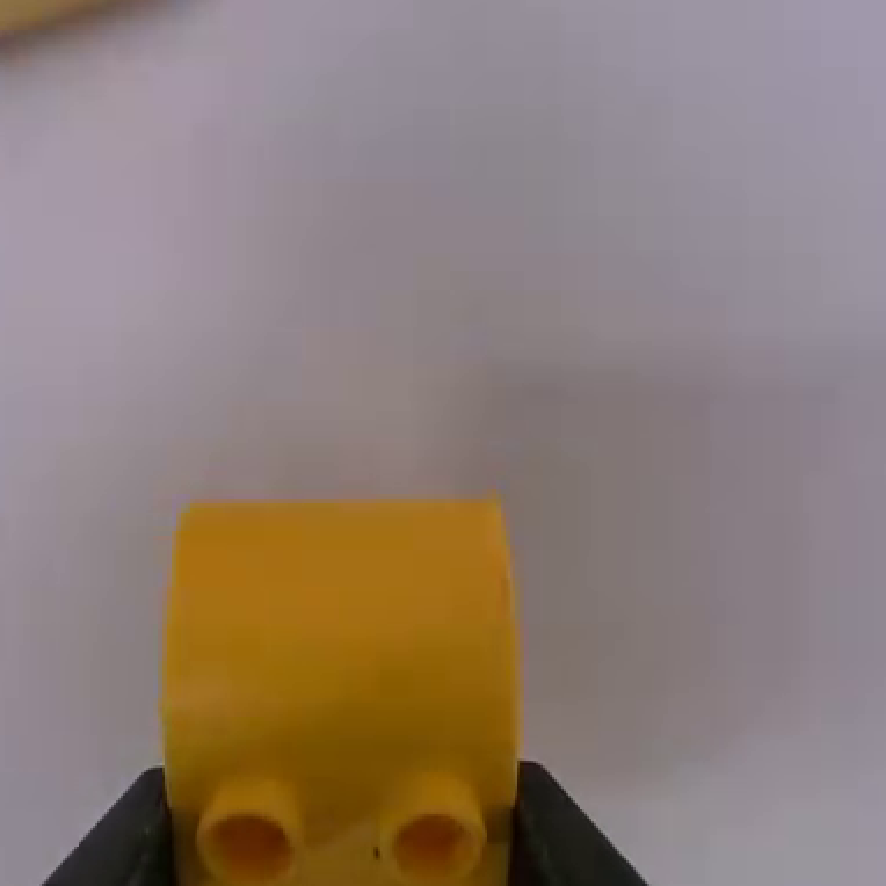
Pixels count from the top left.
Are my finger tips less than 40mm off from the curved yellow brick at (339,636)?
yes
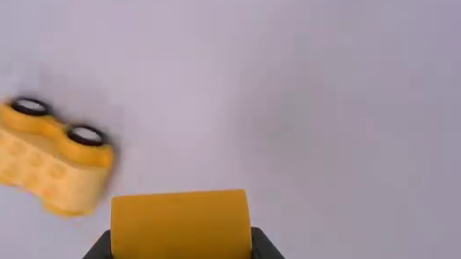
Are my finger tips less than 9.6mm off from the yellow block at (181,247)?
no
